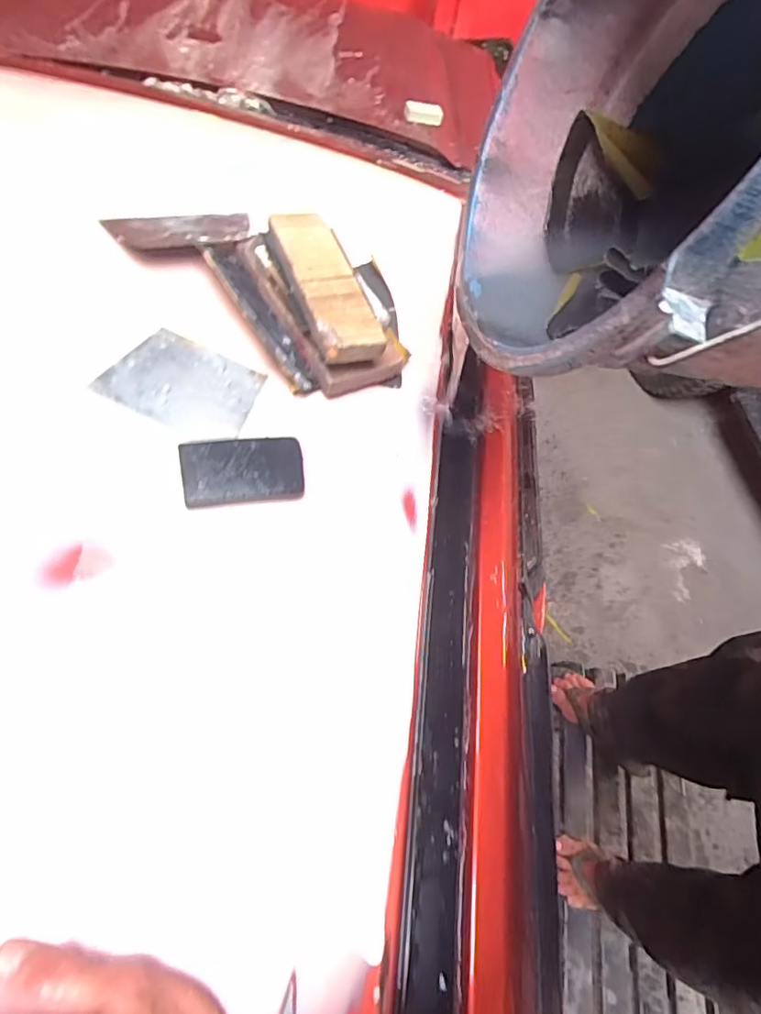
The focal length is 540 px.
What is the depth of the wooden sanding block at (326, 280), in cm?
44.9
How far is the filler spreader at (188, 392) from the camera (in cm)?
43.9
